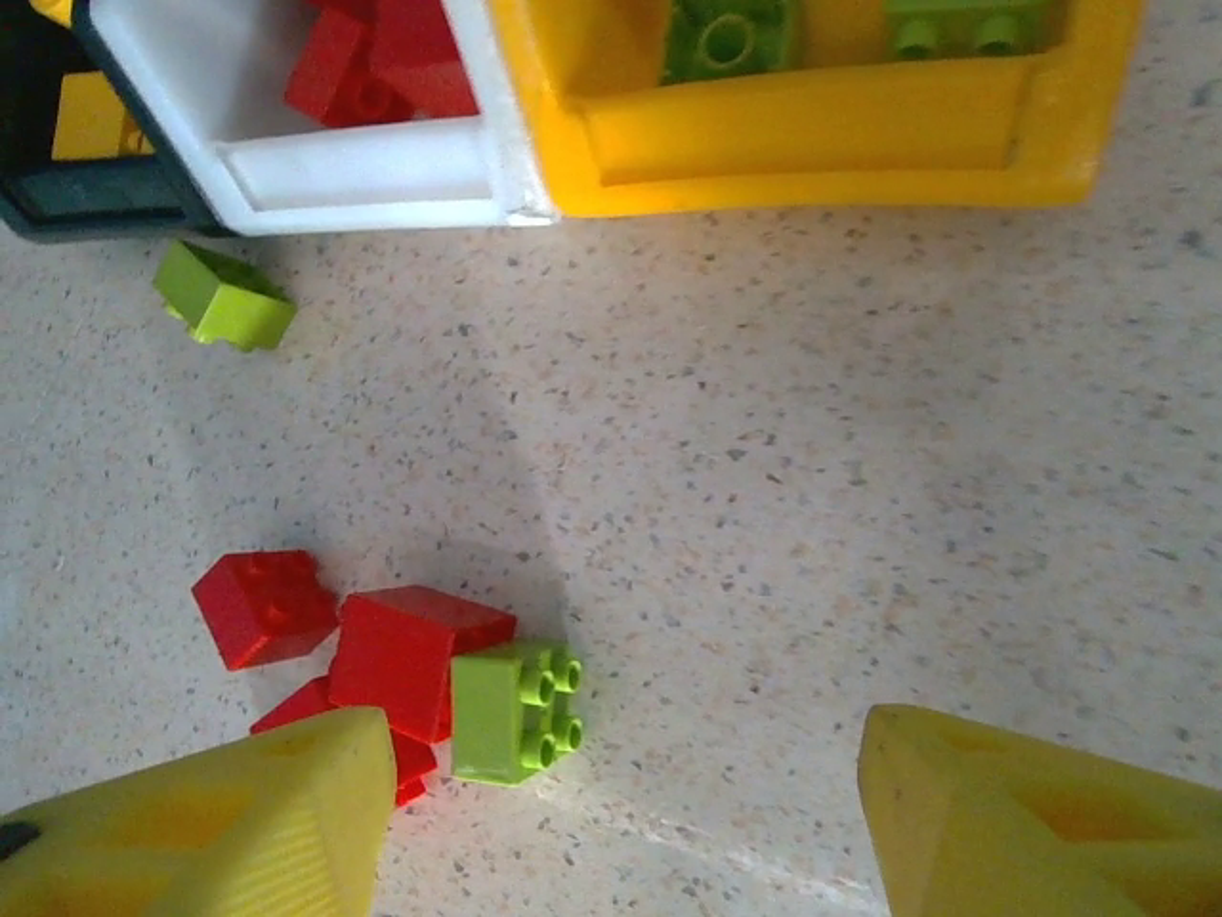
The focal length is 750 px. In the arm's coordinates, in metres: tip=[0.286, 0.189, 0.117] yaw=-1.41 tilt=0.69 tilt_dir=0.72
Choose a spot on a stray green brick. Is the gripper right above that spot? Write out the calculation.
Stray green brick: pixel (224, 297)
Going straight down, the gripper lands at: (793, 643)
Error right in the picture: about -0.174 m
Error up in the picture: about 0.108 m
Picture right, in the arm's axes = (cos(yaw), sin(yaw)) = (cos(-1.41), sin(-1.41)) = (0.160, -0.987)
Picture up, in the arm's axes = (-sin(yaw), cos(yaw)) = (0.987, 0.160)
Move = error right * picture right + error up * picture up = -0.174 * (0.160, -0.987) + 0.108 * (0.987, 0.160) = (0.079, 0.189) m
New position = tip + move = (0.286, 0.189) + (0.079, 0.189) = (0.365, 0.378) m
Distance to move = sqrt(0.079^2 + 0.189^2) = 0.205 m
Lined up (within 0.02 m)? 0.205 >= 0.02, so no
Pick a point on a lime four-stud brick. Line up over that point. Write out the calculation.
Lime four-stud brick: pixel (512, 713)
Going straight down, the gripper lands at: (793, 643)
Error right in the picture: about -0.063 m
Error up in the picture: about -0.016 m
Picture right, in the arm's axes = (cos(yaw), sin(yaw)) = (cos(-1.41), sin(-1.41)) = (0.160, -0.987)
Picture up, in the arm's axes = (-sin(yaw), cos(yaw)) = (0.987, 0.160)
Move = error right * picture right + error up * picture up = -0.063 * (0.160, -0.987) + (-0.016) * (0.987, 0.160) = (-0.026, 0.060) m
New position = tip + move = (0.286, 0.189) + (-0.026, 0.060) = (0.260, 0.249) m
Distance to move = sqrt((-0.026)^2 + 0.060^2) = 0.065 m
Lined up before the move (within 0.02 m)? 0.065 >= 0.02, so no
